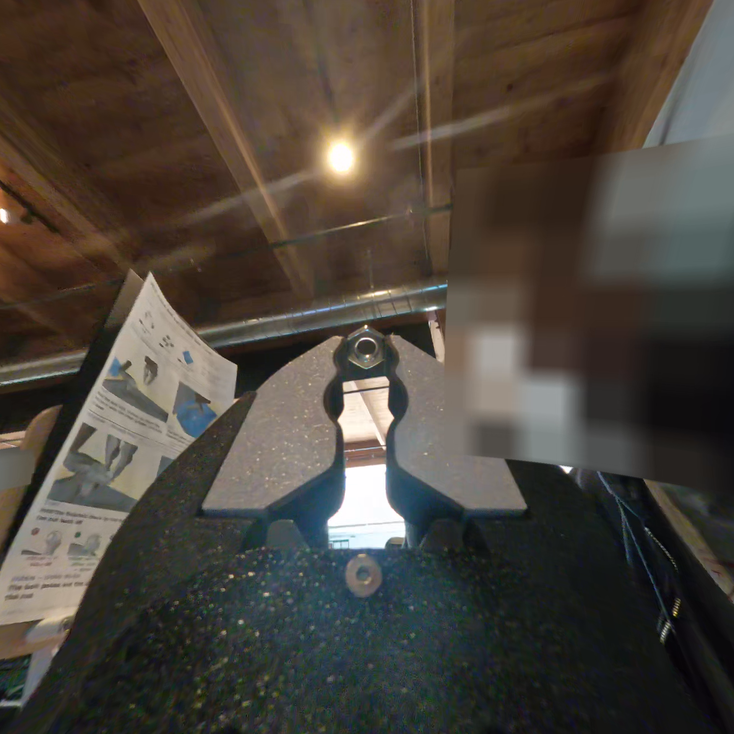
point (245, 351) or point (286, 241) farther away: point (245, 351)
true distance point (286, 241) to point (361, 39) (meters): 1.19
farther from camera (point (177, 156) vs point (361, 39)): point (177, 156)
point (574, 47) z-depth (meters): 1.82
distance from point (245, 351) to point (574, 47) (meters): 3.31
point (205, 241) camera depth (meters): 2.68
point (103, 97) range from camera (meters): 1.89
